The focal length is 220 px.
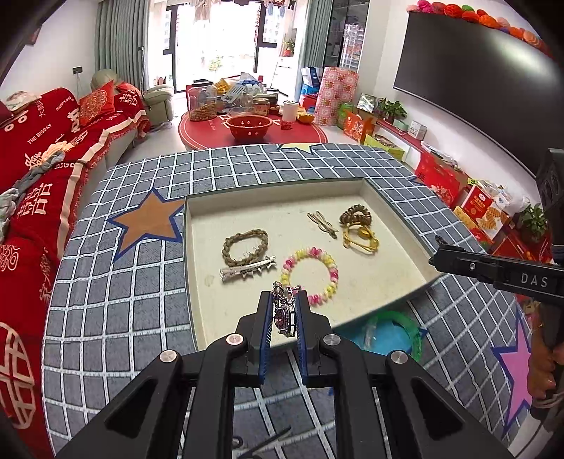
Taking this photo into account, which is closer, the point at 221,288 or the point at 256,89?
the point at 221,288

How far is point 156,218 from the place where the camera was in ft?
0.920

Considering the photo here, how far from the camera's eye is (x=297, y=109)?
971 mm

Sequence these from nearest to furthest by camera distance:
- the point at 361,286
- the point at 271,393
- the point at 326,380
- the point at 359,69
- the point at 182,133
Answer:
the point at 326,380
the point at 271,393
the point at 361,286
the point at 182,133
the point at 359,69

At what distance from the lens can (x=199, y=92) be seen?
3.342 ft

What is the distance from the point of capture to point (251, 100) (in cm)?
101.4

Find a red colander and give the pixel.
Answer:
[249, 127]

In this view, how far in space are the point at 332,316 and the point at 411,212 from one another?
27.8 centimetres

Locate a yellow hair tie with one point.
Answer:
(361,238)

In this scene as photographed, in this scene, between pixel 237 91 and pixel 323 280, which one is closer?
pixel 323 280

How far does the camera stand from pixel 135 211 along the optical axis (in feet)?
0.937

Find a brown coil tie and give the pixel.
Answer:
(356, 214)

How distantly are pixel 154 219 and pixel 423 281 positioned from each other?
0.393 metres

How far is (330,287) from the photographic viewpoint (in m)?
0.224

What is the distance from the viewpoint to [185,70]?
2.951 metres

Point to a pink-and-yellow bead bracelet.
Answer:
[310, 274]

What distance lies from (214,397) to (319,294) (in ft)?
0.589

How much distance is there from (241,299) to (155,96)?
244.3 cm

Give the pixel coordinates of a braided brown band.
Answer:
[245, 244]

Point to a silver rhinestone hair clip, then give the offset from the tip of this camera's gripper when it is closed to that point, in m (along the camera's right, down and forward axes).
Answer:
[284, 311], offset (0.000, 0.006, -0.007)

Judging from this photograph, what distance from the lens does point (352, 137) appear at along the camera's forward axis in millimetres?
2139

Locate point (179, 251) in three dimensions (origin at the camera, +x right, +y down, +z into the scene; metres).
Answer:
(-0.130, 0.012, 0.247)

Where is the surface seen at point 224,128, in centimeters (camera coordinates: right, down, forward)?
(-27.6, -51.5, 86.9)
